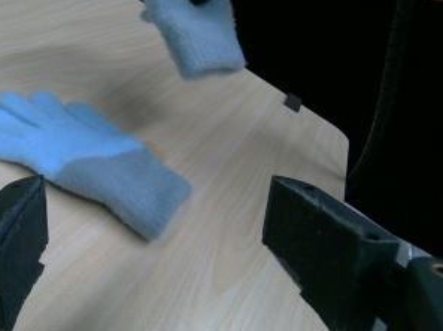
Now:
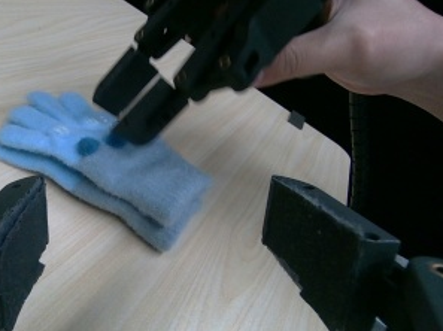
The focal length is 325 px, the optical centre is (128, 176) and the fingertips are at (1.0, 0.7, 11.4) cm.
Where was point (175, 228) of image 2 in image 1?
[164, 216]
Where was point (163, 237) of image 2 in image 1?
[151, 225]
